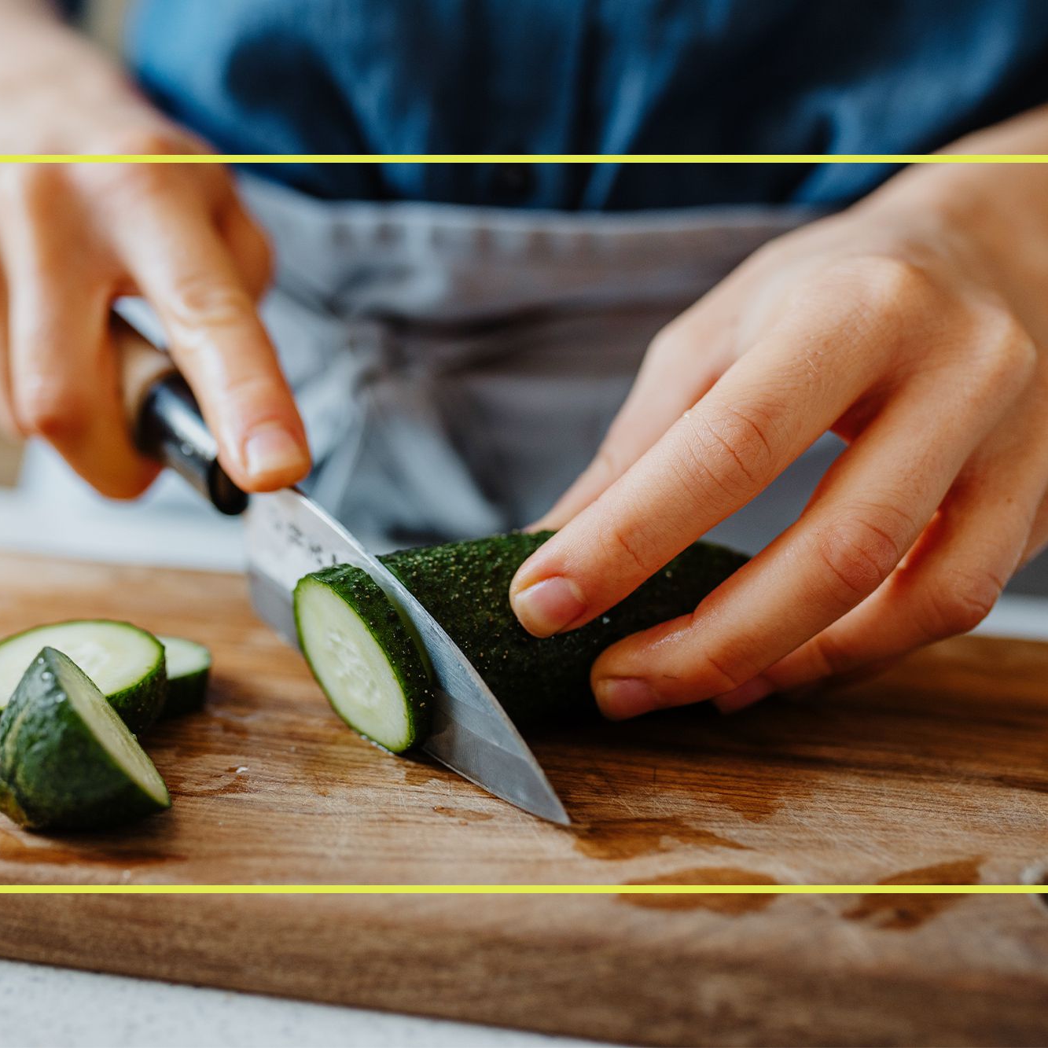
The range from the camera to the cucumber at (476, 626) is 43.9 cm.
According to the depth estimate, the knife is 48.2 cm from the camera.
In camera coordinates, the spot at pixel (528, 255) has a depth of 61.7 cm.
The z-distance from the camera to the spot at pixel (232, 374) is 47.8 cm.
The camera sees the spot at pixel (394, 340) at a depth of 65.7 cm.
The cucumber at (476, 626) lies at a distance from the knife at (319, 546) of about 6.9 cm.
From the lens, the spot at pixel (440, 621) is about 43.8 cm away.
